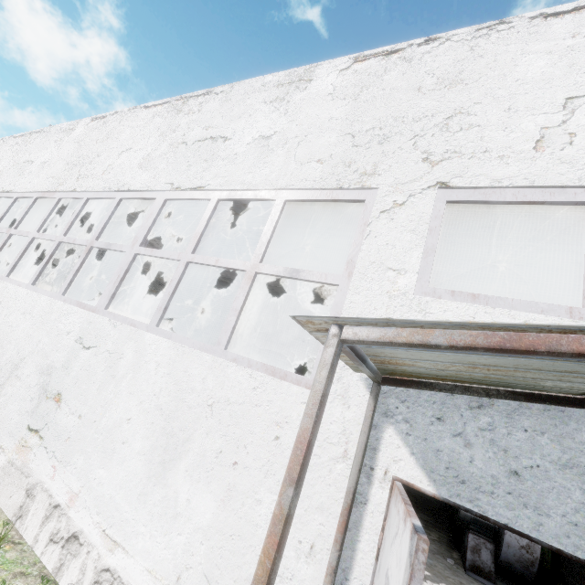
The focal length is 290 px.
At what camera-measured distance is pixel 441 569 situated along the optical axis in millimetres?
6449

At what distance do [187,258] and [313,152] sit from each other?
8.03ft

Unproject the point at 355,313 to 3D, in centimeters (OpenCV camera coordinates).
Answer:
(65, 22, 303)

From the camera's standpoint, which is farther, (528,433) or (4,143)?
(4,143)

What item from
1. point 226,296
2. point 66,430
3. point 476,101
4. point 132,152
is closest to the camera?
point 476,101

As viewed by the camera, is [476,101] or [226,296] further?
[226,296]

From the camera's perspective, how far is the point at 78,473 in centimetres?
358

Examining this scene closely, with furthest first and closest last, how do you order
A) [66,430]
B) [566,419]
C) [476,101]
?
[66,430] > [476,101] > [566,419]

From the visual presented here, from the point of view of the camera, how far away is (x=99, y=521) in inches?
126

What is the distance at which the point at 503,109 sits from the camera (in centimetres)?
333

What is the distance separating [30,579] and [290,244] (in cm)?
877

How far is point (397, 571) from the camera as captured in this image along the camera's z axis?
149 cm

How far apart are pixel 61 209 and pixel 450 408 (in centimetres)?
1907

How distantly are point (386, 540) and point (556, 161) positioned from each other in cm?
367

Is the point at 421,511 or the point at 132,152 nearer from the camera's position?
the point at 132,152

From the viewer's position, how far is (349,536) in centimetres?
230

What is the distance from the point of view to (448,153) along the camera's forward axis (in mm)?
3381

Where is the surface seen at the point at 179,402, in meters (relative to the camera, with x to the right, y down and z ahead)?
(-1.32, 1.29, 3.42)

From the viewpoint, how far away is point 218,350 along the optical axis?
3557 mm

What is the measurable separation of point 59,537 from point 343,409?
3.59 meters

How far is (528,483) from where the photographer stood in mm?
2033

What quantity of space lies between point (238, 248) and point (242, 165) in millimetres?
7219

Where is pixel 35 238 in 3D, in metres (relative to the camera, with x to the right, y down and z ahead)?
(-6.17, -1.31, 7.02)
